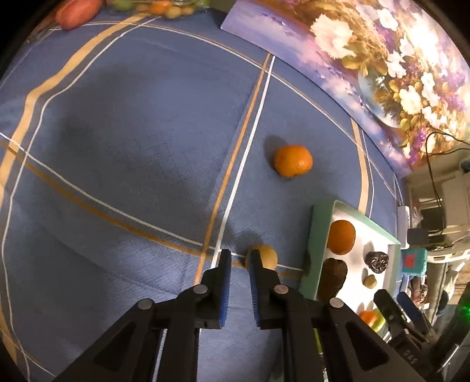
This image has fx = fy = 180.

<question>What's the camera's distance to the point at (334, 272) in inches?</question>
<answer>6.0 inches.</answer>
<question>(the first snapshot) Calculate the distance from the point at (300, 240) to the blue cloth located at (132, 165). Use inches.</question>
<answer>6.4 inches.</answer>
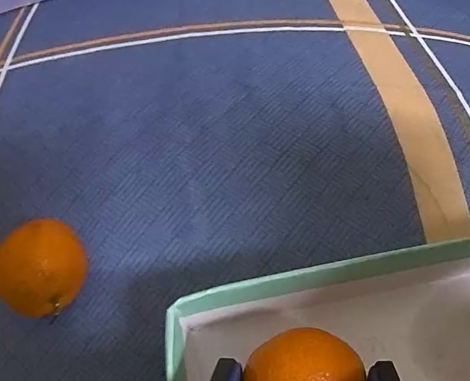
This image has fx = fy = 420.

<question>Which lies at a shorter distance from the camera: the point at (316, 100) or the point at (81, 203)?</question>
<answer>The point at (81, 203).</answer>
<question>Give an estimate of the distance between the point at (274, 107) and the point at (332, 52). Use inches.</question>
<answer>2.1 inches.</answer>
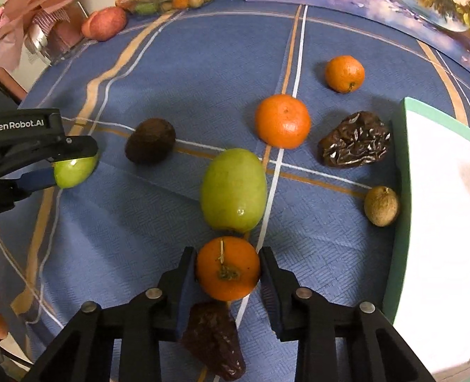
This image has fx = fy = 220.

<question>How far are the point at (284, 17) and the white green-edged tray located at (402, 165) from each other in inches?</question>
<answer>9.3 inches.</answer>
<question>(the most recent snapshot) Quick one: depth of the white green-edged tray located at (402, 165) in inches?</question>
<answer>4.5 inches.</answer>
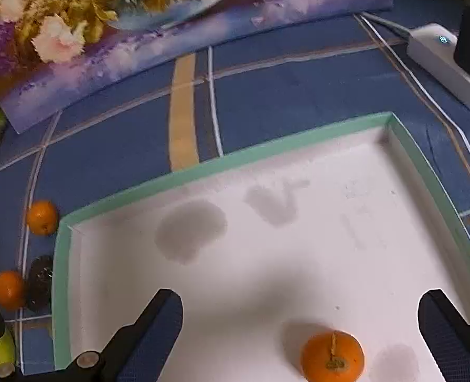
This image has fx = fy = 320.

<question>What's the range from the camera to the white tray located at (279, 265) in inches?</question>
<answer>8.2 inches.</answer>
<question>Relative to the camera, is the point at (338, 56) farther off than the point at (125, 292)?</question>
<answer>Yes.</answer>
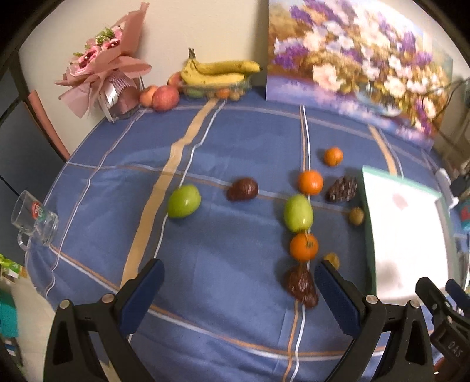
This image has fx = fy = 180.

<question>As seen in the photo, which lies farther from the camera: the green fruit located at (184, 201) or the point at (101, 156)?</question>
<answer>The point at (101, 156).</answer>
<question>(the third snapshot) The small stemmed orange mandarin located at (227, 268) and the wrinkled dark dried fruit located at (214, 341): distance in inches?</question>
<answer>1.7 inches.</answer>
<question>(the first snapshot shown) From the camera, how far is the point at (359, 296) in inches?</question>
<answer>8.4 inches.</answer>
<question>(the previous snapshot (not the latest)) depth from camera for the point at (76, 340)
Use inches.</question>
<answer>8.4 inches.</answer>
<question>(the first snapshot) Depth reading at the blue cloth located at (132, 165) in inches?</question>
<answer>4.5 inches.</answer>
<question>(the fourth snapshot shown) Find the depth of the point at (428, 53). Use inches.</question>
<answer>10.2 inches.</answer>
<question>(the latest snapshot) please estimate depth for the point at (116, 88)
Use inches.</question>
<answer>11.5 inches.</answer>
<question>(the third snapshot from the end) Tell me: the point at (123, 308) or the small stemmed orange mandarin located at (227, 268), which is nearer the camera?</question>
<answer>The point at (123, 308).</answer>
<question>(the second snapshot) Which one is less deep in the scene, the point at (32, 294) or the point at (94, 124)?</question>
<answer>The point at (32, 294).</answer>
